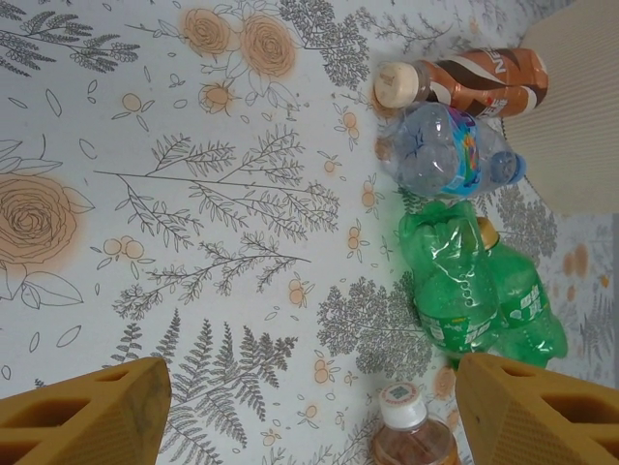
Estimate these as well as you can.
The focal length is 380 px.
Along the viewing direction, how far away is the amber bottle @ [401, 407]?
A) 25 centimeters
B) 39 centimeters
Answer: A) 25 centimeters
Estimate the camera's range to the surface at [422, 49].
A) 9 centimeters
B) 34 centimeters
C) 17 centimeters
D) 66 centimeters
Answer: B) 34 centimeters
Distance of the surface at [192, 102] from the lens?
A) 22 centimeters
B) 33 centimeters
Answer: A) 22 centimeters
If I'm looking through this camera, how far away is the surface at [92, 229]?
A) 5 centimeters
B) 3 centimeters
C) 10 centimeters
D) 19 centimeters
Answer: D) 19 centimeters
Depth reading at the surface at [155, 246]?
A) 37 centimeters
B) 67 centimeters
C) 20 centimeters
D) 121 centimeters
Answer: C) 20 centimeters
For this image, determine the depth of the surface at [88, 450].
A) 12 centimeters
B) 41 centimeters
C) 22 centimeters
D) 6 centimeters
Answer: D) 6 centimeters
